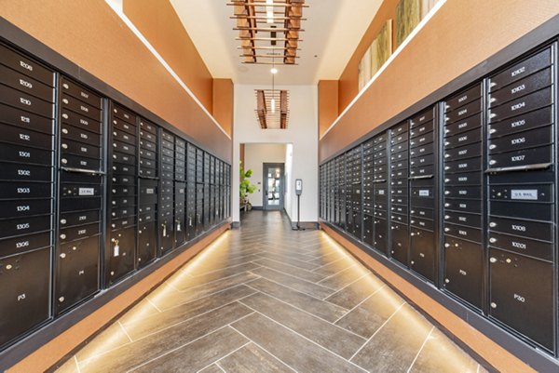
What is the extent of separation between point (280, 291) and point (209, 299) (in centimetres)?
65

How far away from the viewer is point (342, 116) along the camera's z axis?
13.6 ft

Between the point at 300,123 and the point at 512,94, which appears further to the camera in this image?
the point at 300,123

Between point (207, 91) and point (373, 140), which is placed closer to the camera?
point (373, 140)

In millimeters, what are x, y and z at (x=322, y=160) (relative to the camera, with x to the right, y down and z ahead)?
(1064, -640, 5797)

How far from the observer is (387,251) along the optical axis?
235cm

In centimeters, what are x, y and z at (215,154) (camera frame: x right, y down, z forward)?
(-123, -61, 454)

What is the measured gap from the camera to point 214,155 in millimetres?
4480

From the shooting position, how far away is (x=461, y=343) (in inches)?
54.8

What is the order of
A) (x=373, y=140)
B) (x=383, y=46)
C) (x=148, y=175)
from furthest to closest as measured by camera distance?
(x=383, y=46) → (x=373, y=140) → (x=148, y=175)

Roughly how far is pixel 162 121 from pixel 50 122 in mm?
1210

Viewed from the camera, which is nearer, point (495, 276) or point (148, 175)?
point (495, 276)

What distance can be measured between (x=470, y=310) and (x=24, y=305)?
222 centimetres

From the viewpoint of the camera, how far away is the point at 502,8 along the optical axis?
114 centimetres

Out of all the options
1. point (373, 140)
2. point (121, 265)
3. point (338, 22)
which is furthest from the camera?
point (338, 22)

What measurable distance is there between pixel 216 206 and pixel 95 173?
324 cm

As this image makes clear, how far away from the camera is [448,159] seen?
151 cm

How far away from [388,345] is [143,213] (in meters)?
2.08

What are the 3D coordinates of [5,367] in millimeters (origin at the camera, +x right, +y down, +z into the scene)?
(-1085, 719, 934)

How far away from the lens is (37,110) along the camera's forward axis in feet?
3.57

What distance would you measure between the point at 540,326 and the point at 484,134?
886 mm

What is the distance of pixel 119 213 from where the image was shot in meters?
1.71

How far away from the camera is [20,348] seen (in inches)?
39.3
